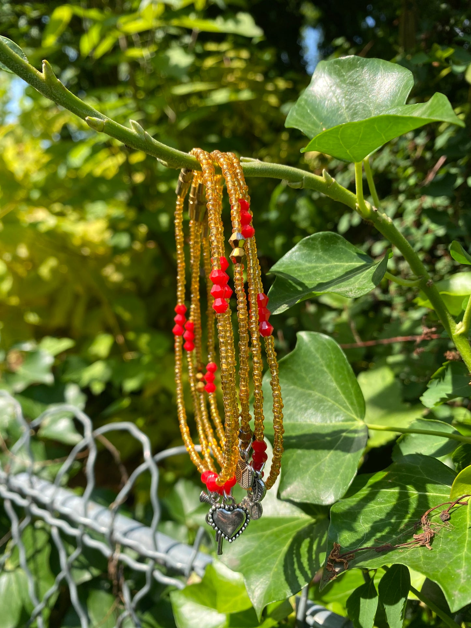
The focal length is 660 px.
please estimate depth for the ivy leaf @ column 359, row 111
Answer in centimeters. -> 21.9
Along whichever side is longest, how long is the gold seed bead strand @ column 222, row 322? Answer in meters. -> 0.101
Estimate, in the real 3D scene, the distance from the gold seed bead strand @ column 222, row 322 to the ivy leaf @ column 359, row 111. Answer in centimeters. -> 8.5
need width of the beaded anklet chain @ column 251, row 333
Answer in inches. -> 1.2
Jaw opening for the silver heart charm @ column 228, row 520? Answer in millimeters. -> 13
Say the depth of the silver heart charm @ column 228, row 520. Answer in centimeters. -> 20.9
